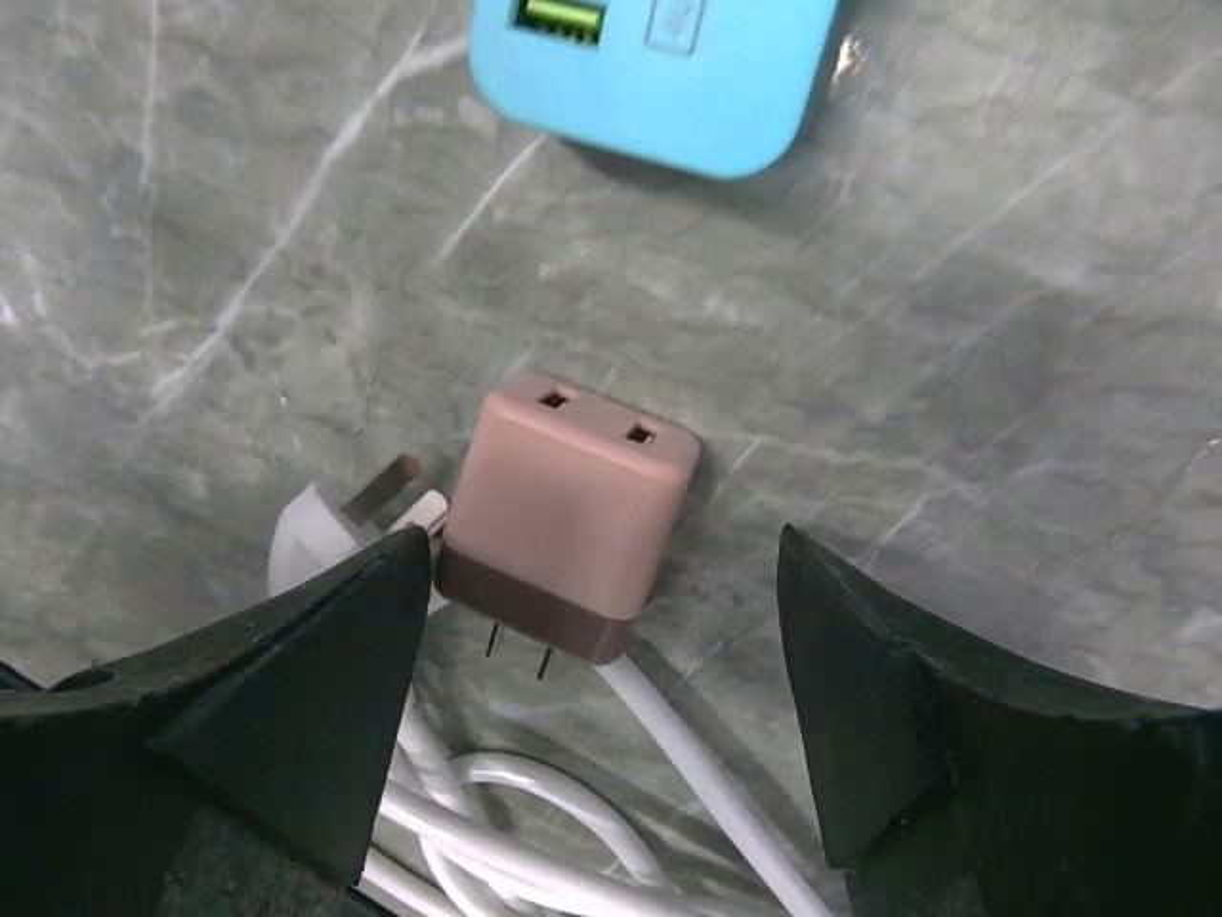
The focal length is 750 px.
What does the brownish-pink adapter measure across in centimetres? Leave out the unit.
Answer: 3.9
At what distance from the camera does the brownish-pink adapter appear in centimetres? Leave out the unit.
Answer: 13.5
